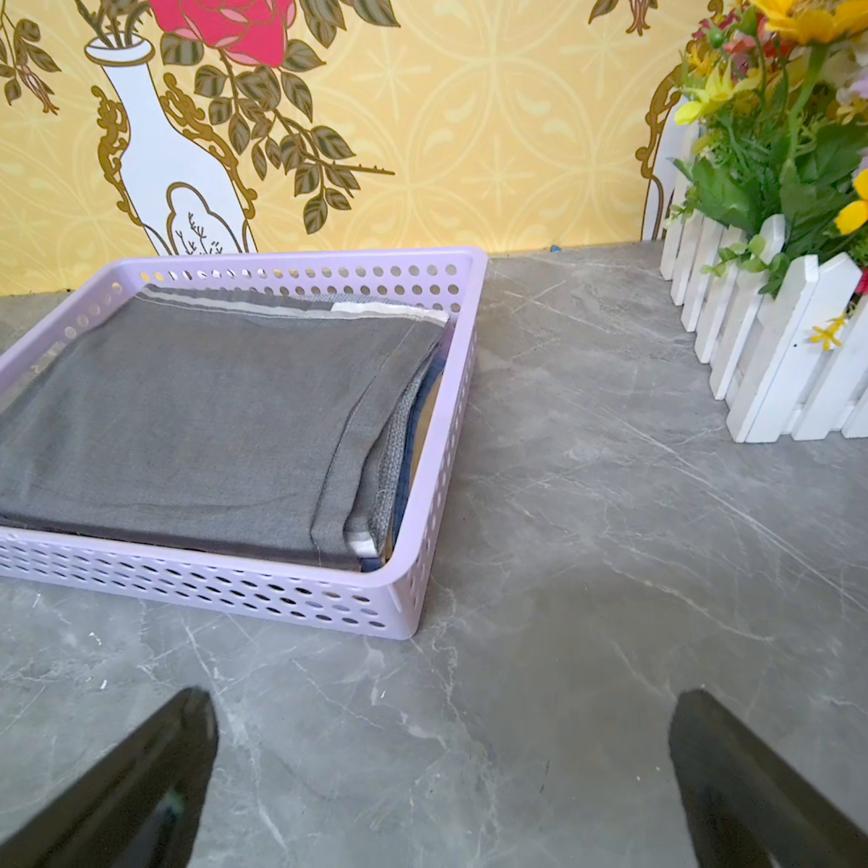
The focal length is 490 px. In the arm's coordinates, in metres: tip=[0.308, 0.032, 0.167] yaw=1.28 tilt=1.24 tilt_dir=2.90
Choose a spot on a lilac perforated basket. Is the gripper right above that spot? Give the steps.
Lilac perforated basket: pixel (372, 604)
Where the gripper would land: (479, 843)
Error right in the image ≈ -0.042 m
Error up in the image ≈ 0.078 m
Image right, in the arm's axes = (cos(yaw), sin(yaw)) = (cos(1.28), sin(1.28)) = (0.287, 0.958)
Image up, in the arm's axes = (-sin(yaw), cos(yaw)) = (-0.958, 0.287)
Move = error right * image right + error up * image up = -0.042 * (0.287, 0.958) + 0.078 * (-0.958, 0.287) = (-0.087, -0.018) m
Target = tip + move = (0.308, 0.032) + (-0.087, -0.018) = (0.221, 0.014) m
Distance to move = sqrt((-0.087)^2 + (-0.018)^2) = 0.089 m
Lined up (within 0.02 m)? 0.089 >= 0.02, so no
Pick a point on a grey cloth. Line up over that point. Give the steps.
Grey cloth: pixel (194, 432)
Where the gripper would land: (479, 843)
Error right in the image ≈ -0.160 m
Error up in the image ≈ 0.180 m
Image right, in the arm's axes = (cos(yaw), sin(yaw)) = (cos(1.28), sin(1.28)) = (0.287, 0.958)
Image up, in the arm's axes = (-sin(yaw), cos(yaw)) = (-0.958, 0.287)
Move = error right * image right + error up * image up = -0.160 * (0.287, 0.958) + 0.180 * (-0.958, 0.287) = (-0.218, -0.102) m
Target = tip + move = (0.308, 0.032) + (-0.218, -0.102) = (0.090, -0.070) m
Distance to move = sqrt((-0.218)^2 + (-0.102)^2) = 0.241 m
Lined up before the move (within 0.02 m)? 0.241 >= 0.02, so no
